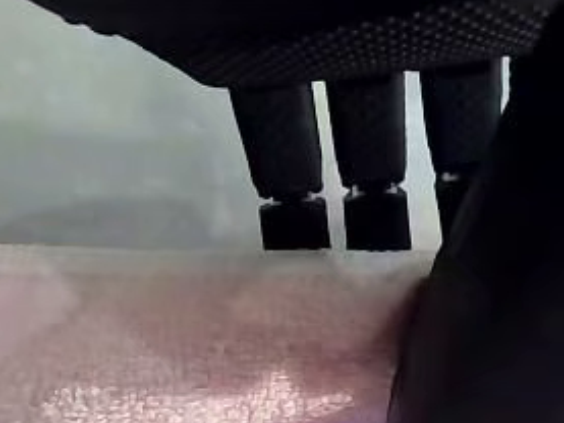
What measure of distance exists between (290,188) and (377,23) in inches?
2.96

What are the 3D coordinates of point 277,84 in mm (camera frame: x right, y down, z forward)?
(0, -17, 90)

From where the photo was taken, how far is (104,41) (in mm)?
243

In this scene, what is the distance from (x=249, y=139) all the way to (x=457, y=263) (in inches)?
2.91

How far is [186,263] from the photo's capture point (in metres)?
0.143

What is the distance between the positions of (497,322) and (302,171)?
79mm

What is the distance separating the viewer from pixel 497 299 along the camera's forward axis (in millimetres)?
66

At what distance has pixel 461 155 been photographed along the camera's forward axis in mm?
121

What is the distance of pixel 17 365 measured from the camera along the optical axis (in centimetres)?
14.6

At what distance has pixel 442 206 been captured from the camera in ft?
0.415

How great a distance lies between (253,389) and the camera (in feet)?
0.390

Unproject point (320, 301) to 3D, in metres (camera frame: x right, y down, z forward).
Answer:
(0.007, 0.017, 0.119)

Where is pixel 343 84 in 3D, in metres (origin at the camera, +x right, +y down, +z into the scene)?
(0.013, -0.025, 0.128)

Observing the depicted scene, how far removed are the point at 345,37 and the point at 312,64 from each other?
0.010m

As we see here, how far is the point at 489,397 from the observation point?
0.073 m

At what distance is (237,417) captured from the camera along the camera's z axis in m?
0.119
